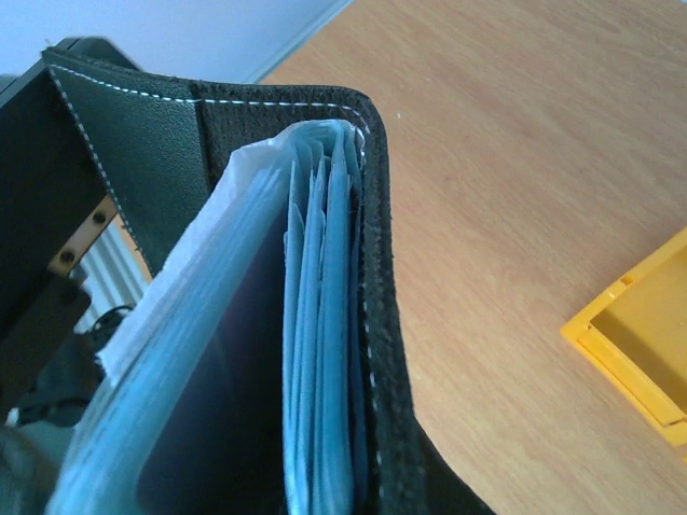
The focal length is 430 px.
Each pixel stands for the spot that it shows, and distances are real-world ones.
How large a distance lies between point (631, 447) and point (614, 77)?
38.4cm

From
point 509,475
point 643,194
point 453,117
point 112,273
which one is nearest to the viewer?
point 509,475

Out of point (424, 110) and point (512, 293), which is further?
point (424, 110)

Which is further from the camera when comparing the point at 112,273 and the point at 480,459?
the point at 112,273

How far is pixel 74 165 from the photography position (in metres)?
0.15

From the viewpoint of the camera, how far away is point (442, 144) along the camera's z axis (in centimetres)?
50.3

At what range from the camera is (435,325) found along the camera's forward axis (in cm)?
44.5

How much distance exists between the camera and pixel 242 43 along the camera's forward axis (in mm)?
632

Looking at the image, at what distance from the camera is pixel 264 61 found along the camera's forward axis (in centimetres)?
67.7

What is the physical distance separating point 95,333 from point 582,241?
0.58 m

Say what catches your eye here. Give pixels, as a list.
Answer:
- pale sleeves [313,355]

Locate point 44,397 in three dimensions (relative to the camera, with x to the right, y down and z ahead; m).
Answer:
(-0.272, 0.127, 0.381)

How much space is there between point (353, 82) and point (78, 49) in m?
0.47

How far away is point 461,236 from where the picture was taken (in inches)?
18.29

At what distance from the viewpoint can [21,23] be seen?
0.46 metres

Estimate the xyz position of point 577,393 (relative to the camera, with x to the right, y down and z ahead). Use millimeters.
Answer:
(216, 126, 390)

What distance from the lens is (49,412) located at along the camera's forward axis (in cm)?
39.0

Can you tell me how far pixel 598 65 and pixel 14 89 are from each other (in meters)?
0.55
